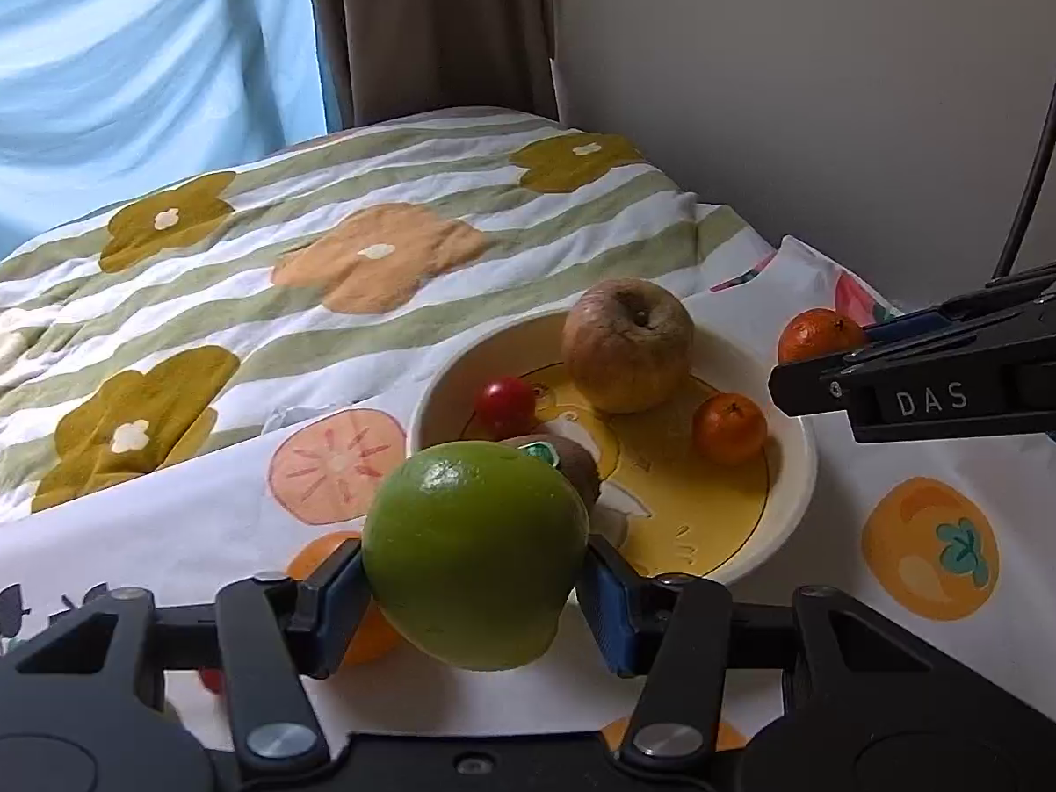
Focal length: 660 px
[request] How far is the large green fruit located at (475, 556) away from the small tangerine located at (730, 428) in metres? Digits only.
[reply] 0.220
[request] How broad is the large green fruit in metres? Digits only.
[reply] 0.046
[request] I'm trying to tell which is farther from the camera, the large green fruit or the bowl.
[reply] bowl
